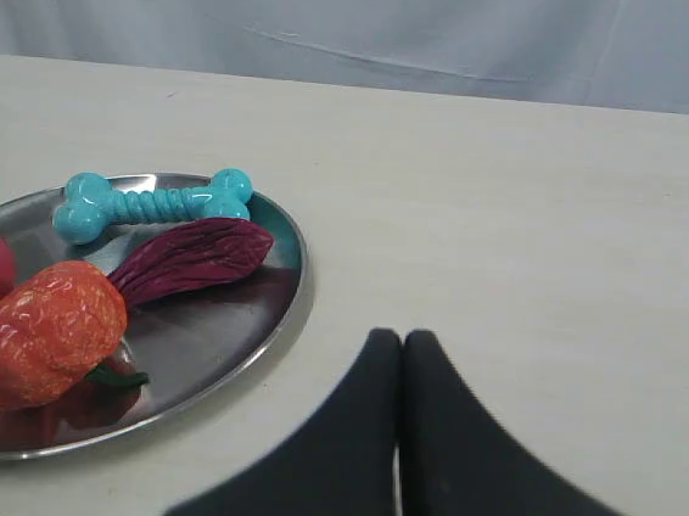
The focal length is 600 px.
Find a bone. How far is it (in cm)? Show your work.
Position in the image: (93, 207)
Opposite edges: (56, 209), (244, 204)
Size in pixels = sqrt((244 - 56)**2 + (209 - 204)**2) = 188 px
True size ~ 13.1 cm
Distance from the camera = focal length * true size / size in pixels = 600 * 13.1 / 188 = 41.8 cm
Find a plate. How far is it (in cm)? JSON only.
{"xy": [196, 338], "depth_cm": 36.2}
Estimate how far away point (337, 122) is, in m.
0.626
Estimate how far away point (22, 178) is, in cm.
52.4
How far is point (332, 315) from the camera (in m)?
0.384
